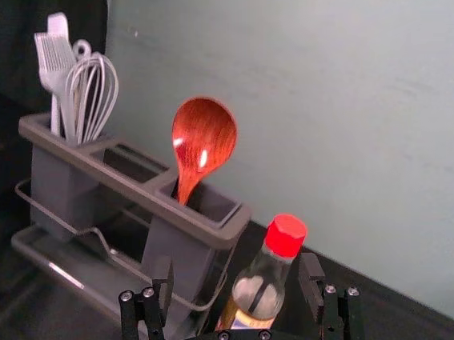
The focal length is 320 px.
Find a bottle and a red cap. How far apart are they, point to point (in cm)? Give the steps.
Bottle: at (257, 298), depth: about 27.8 cm
Red cap: at (287, 232), depth: about 25.8 cm
Difference across the image: about 6.7 cm
Depth difference = 27.8 - 25.8 = 2.0 cm
Distance = sqrt(difference across the image^2 + depth difference^2) = sqrt(6.7^2 + 2.0^2) = 7.0 cm
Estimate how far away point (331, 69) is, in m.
0.72
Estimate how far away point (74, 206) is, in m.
0.33
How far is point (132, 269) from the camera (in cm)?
30.1
